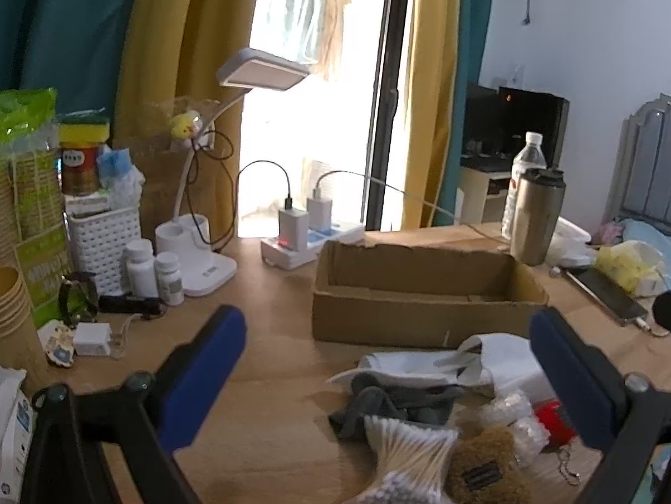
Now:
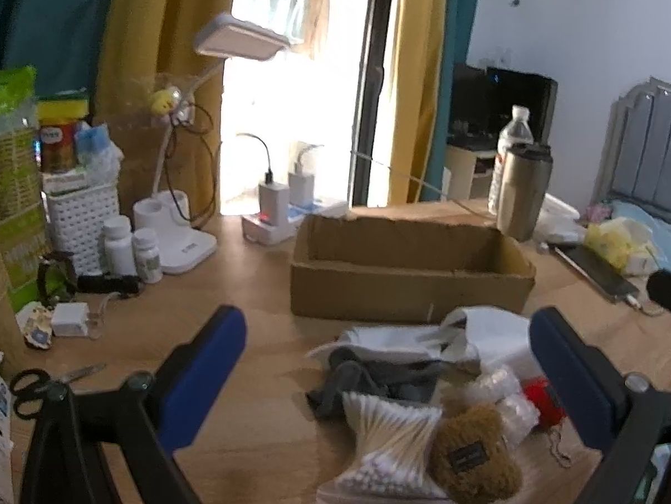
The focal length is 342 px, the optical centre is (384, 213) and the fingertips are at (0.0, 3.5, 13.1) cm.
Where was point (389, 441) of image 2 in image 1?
[409, 461]
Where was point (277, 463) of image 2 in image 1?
[301, 482]
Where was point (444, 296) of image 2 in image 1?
[460, 322]
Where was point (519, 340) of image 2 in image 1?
[532, 365]
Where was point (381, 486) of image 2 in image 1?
[400, 503]
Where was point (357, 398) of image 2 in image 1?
[379, 421]
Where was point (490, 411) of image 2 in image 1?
[504, 433]
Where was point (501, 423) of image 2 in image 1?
[514, 444]
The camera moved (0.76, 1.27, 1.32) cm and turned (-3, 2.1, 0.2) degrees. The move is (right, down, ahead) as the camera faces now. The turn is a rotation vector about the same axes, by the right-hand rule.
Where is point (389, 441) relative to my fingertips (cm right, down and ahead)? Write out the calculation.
Match in image 1: (409, 461)
Lens distortion: too large to triangulate
Depth ≈ 18.8 cm
Right of the camera ≈ 0.3 cm
Down from the camera ≈ 14.9 cm
Offset = (right, down, depth) - fingertips = (0.3, 14.9, 18.8) - (0.0, 3.5, 13.1) = (0.3, 11.4, 5.7) cm
Between the fingers? no
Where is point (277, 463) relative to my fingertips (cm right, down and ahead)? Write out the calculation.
Match in image 1: (301, 482)
Lens distortion: too large to triangulate
Depth ≈ 18.3 cm
Right of the camera ≈ -7.5 cm
Down from the camera ≈ 17.5 cm
Offset = (right, down, depth) - fingertips = (-7.5, 17.5, 18.3) - (0.0, 3.5, 13.1) = (-7.5, 14.0, 5.2) cm
Between the fingers? no
